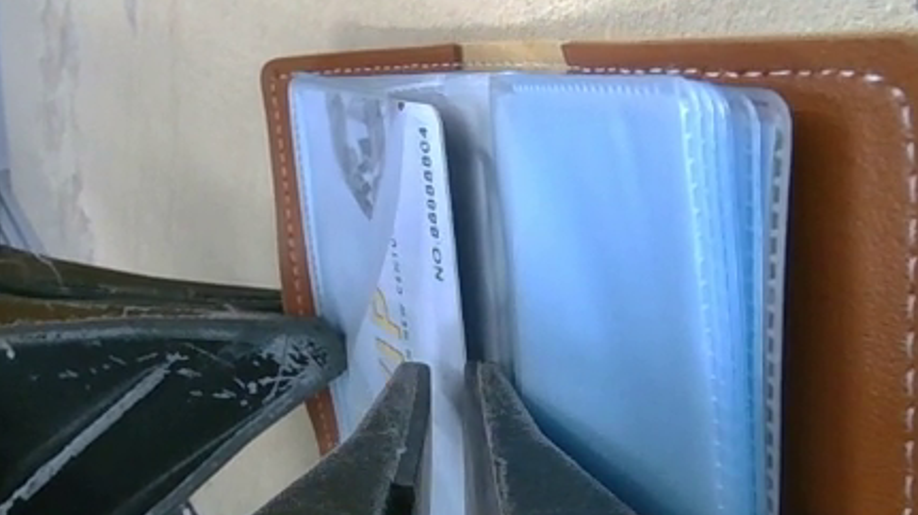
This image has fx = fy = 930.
Operator: Which way, left or right, would the white credit card near (365, 133) travel in the picture if someone kicked it straight away from the wallet near (859, 343)? Return JSON.
Robot: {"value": "left"}
Operator: For which would a laser rangefinder at the camera measure a shorter light flight time: the wallet near (859, 343) or the white credit card near (365, 133)? Return JSON.
Robot: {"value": "the wallet"}
Operator: Assuming they are the same real size, which would fill more of this camera's frame, the wallet near (859, 343) or the white credit card near (365, 133)? Return JSON.
Robot: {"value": "the wallet"}
Operator: If objects in the photo were listed from top to bottom, which of the wallet near (859, 343) or the white credit card near (365, 133) would come earlier? Return JSON.
Robot: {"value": "the white credit card"}
Operator: Reading the photo left to right like a line of English text, do you come to the wallet near (859, 343) after or before the photo's centre? Return JSON.
Robot: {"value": "after"}
